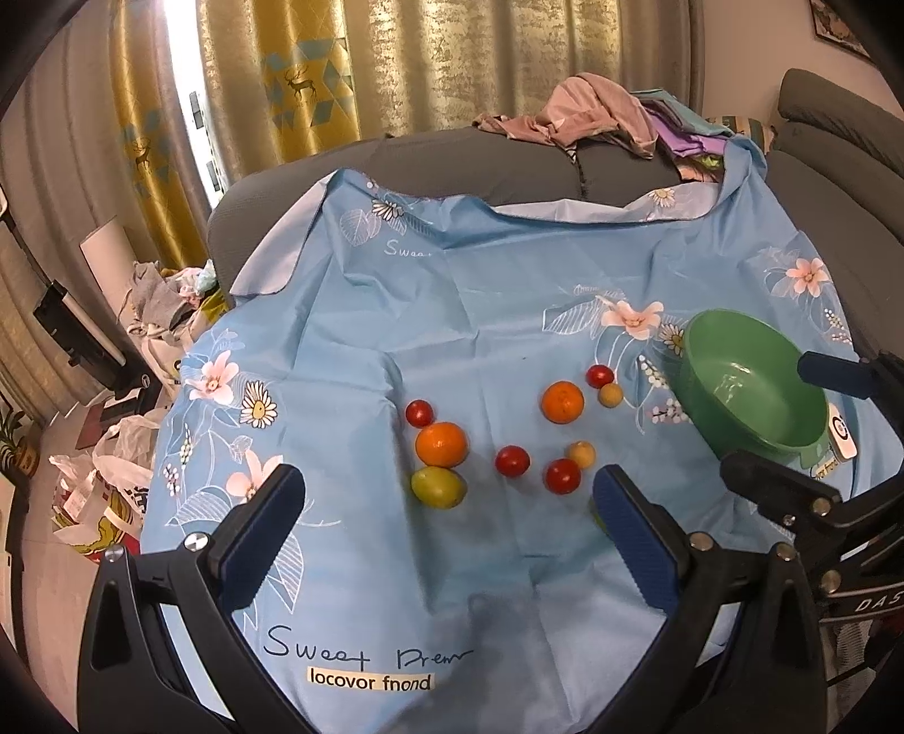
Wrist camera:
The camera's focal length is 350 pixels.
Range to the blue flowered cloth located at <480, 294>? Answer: 47.9 centimetres
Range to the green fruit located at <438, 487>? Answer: 26.9 centimetres
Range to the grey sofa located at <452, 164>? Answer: 55.7 centimetres
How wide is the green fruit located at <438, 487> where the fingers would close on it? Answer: 4.7 centimetres
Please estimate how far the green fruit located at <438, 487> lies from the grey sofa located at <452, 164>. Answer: 55.2 centimetres
